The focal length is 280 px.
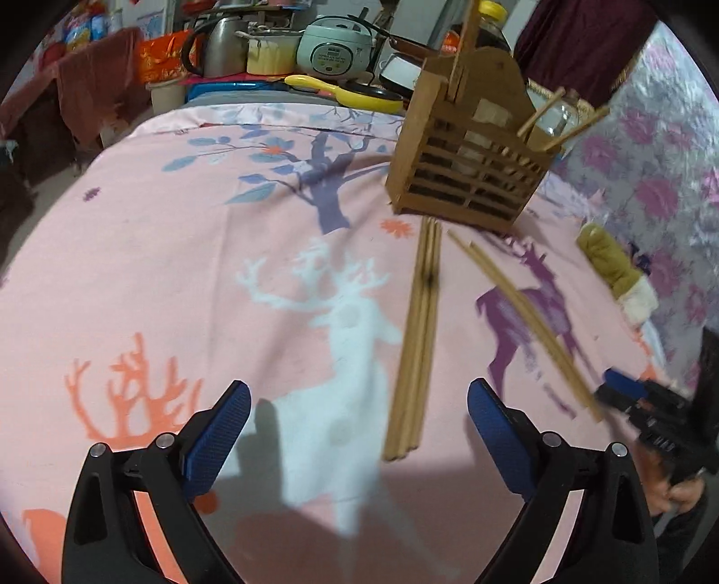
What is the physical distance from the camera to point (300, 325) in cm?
15.6

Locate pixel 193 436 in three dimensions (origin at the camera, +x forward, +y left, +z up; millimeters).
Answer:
(68, 52, -41)

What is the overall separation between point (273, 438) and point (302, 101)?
615mm

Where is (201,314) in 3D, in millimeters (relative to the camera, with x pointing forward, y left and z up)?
(142, 92, -5)

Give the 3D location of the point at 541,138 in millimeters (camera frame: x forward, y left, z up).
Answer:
(206, -192, 178)

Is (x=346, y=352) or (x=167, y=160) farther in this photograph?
(x=167, y=160)

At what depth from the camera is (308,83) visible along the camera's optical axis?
48.0 centimetres

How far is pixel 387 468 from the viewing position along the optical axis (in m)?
0.121

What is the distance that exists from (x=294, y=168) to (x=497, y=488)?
1.007ft

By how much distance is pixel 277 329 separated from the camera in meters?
0.150

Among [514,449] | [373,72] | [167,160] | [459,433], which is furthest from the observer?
[373,72]

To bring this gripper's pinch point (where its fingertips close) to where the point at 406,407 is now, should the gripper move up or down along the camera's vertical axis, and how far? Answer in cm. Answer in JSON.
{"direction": "down", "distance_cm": 2.1}

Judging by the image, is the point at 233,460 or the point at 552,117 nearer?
the point at 233,460

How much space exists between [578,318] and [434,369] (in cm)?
21.1

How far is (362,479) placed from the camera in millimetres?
115

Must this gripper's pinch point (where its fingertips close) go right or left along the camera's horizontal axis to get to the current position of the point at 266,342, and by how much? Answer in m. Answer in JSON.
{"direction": "left", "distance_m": 0.051}

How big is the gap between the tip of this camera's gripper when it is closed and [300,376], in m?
0.032

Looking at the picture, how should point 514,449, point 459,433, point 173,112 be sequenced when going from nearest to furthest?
point 514,449
point 459,433
point 173,112

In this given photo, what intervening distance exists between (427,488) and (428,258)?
0.560 feet

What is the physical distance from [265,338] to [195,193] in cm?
16.1

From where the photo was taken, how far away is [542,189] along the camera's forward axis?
465 mm

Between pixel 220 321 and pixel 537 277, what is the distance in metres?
0.297

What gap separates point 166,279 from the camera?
0.147m

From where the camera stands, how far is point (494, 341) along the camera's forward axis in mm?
187

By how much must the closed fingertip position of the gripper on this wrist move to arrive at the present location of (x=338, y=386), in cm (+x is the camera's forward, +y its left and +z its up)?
(1.0, 1.2, -0.7)

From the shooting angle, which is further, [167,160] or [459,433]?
[167,160]

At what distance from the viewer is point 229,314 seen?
0.482ft
